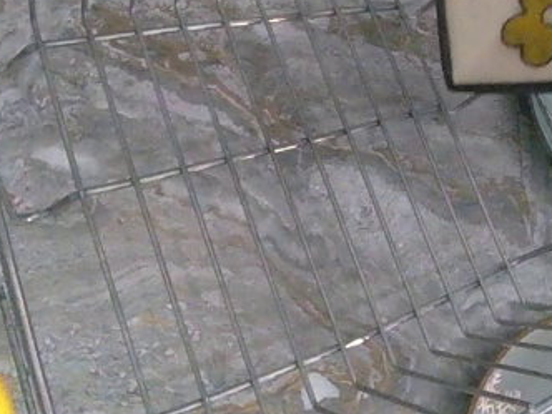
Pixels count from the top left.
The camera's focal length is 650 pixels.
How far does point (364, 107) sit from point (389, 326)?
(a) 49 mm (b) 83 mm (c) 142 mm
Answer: c
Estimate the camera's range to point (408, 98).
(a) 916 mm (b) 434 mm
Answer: b
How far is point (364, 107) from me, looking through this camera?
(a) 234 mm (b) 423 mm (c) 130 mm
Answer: b
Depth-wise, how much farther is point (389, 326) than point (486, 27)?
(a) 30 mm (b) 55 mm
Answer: b
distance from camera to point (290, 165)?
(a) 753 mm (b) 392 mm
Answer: b
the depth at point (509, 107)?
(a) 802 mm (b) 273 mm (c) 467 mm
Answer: c
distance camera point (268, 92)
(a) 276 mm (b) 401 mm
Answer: b
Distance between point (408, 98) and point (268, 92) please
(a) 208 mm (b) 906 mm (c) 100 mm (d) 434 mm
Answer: c
